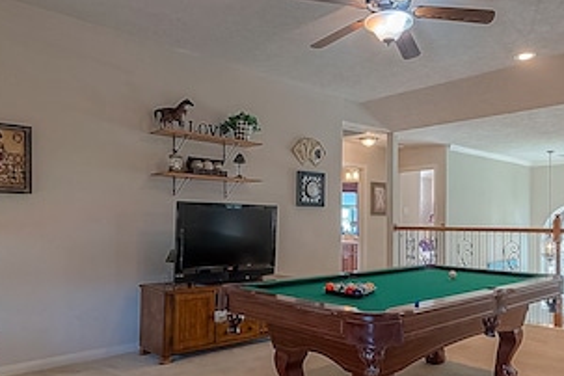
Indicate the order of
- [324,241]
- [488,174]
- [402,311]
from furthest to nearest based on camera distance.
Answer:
1. [488,174]
2. [324,241]
3. [402,311]

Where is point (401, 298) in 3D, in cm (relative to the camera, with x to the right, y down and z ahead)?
(64, 59, 239)

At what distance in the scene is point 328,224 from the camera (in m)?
5.46

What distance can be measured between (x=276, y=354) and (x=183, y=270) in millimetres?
1544

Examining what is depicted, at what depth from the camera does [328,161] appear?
549 cm

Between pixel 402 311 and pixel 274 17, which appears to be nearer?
pixel 402 311

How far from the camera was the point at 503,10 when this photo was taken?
3.25 meters

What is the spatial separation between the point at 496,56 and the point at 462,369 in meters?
2.78

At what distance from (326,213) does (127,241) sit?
7.35 ft

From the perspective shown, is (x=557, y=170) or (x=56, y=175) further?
(x=557, y=170)

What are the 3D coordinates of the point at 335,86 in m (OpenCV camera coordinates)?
(0.65, -1.11, 5.30)

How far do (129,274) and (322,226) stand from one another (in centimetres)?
219

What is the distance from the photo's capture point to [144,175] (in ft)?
13.9

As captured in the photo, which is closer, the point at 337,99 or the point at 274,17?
the point at 274,17

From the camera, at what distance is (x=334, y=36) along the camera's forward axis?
305 cm

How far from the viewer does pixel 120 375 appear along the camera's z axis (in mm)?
3472

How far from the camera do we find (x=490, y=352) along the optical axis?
371cm

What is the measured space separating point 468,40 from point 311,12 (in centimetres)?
135

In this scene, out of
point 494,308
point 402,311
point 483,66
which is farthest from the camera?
point 483,66

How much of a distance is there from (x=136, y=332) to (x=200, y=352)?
587mm

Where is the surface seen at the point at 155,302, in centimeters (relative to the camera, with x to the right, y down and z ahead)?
(-97, 93, 387)

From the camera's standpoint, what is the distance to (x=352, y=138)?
721 centimetres

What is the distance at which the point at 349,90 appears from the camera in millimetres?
5418
